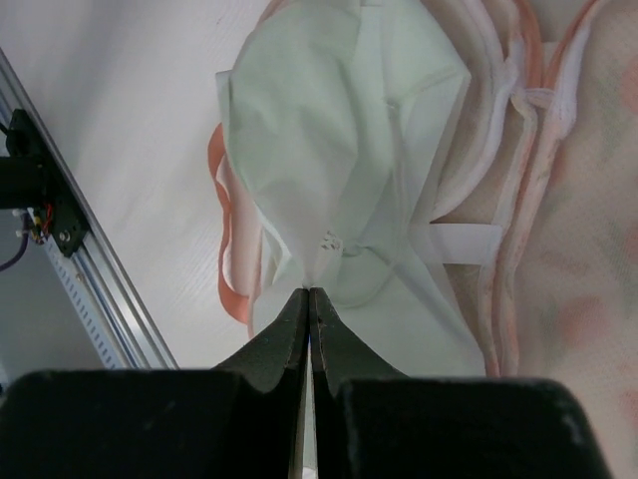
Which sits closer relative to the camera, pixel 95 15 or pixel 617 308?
pixel 617 308

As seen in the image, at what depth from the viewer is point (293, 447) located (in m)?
0.061

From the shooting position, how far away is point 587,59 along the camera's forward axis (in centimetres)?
17.7

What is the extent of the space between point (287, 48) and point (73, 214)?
0.372m

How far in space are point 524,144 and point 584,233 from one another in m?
0.053

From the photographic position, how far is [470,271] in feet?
0.714

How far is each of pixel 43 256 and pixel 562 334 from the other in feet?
1.995

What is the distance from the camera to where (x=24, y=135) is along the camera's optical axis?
494mm

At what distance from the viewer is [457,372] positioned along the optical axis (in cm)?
21.7

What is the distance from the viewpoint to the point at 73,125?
44.4cm

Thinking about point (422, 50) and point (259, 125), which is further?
point (259, 125)

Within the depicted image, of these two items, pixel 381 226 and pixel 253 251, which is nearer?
pixel 381 226

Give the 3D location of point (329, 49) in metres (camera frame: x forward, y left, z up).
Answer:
(0.205, -0.006, 0.102)

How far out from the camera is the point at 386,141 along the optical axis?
0.203 metres

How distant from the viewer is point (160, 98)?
1.151ft

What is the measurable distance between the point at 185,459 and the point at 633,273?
219mm

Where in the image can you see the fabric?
[305,249]

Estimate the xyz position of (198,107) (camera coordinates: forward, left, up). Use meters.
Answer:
(0.325, 0.100, 0.113)
